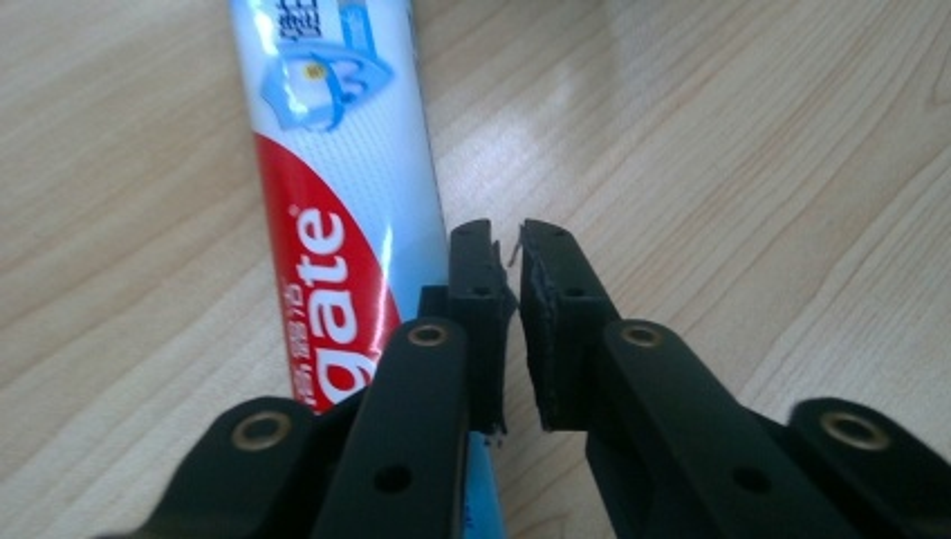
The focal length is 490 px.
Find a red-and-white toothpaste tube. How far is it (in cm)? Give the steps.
Pixel: (326, 50)
Edge pixels: (269, 207), (433, 182)
Span in the image = sqrt((433 - 269)^2 + (207 - 182)^2) = 166 px
True span ≈ 3.9 cm
Depth = focal length * true span / span in the image = 490 * 3.9 / 166 = 11.5 cm
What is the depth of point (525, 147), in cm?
14.6
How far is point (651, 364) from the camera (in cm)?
6.9
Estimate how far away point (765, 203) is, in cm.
14.8
